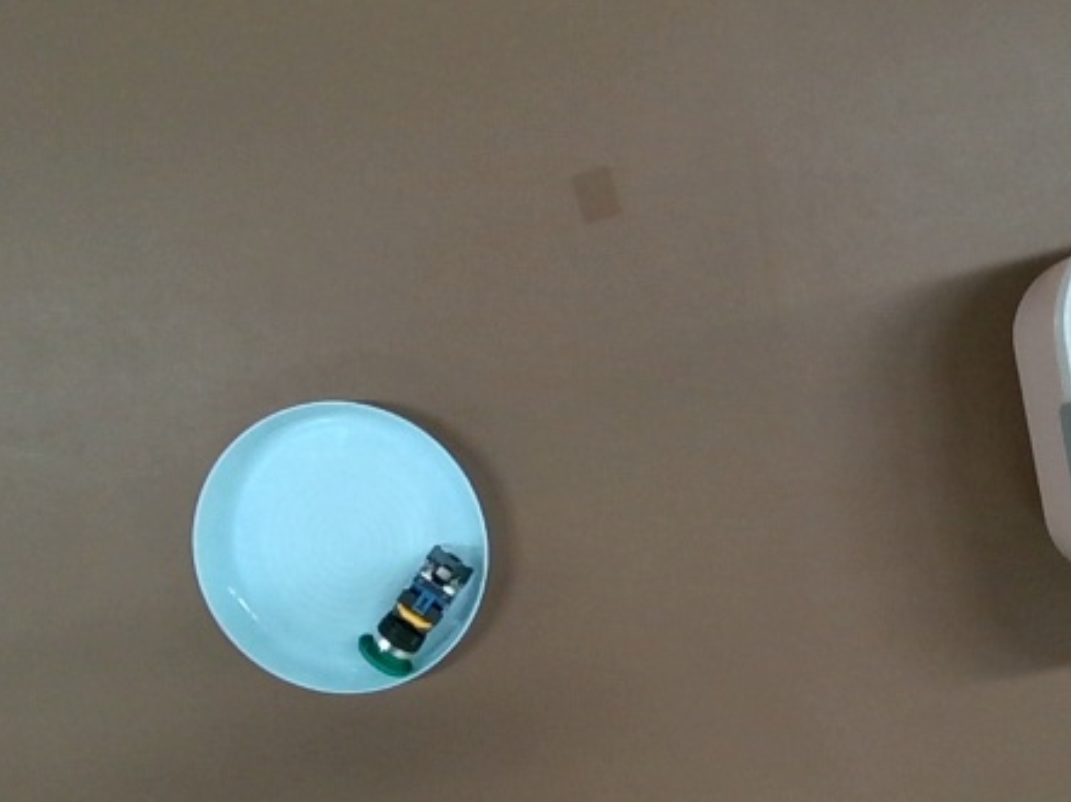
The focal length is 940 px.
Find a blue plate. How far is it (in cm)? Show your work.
Location: (325, 502)
Edges: (195, 547), (488, 547)
Apparent size = 488 - 195 = 293 px
Actual size: about 18.5 cm
Depth = focal length * actual size / apparent size = 940 * 18.5 / 293 = 59.4 cm
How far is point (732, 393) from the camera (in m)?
0.581
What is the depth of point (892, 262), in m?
0.568
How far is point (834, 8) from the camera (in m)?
0.549
